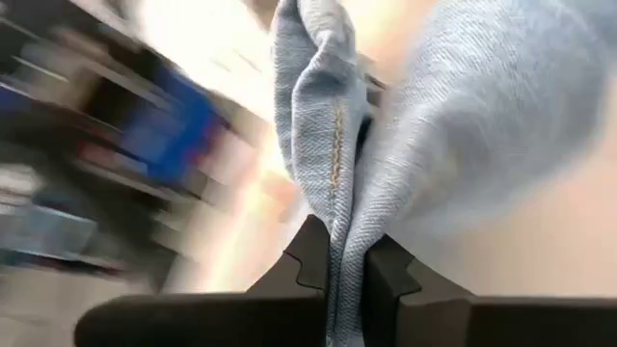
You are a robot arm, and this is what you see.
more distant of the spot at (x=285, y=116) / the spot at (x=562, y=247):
the spot at (x=562, y=247)
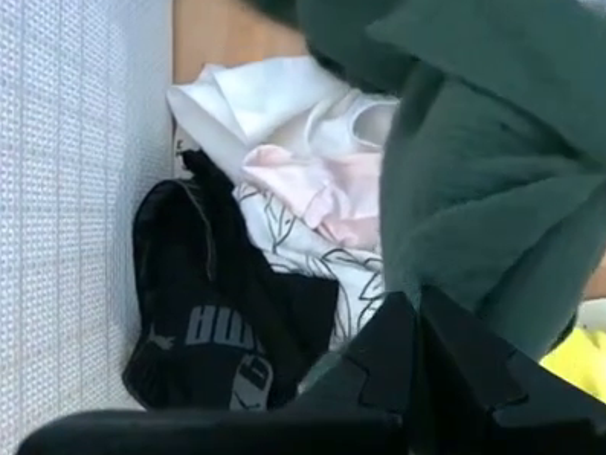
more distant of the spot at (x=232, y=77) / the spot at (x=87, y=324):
the spot at (x=232, y=77)
